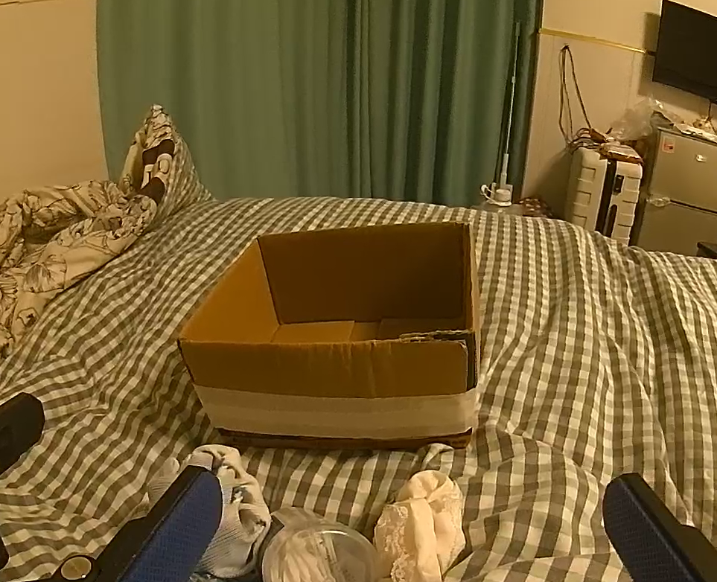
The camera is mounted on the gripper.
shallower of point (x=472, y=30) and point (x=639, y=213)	point (x=639, y=213)
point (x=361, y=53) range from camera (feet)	7
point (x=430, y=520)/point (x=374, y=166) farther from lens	point (x=374, y=166)
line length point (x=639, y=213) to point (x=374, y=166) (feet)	4
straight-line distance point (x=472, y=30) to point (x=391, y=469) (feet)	7
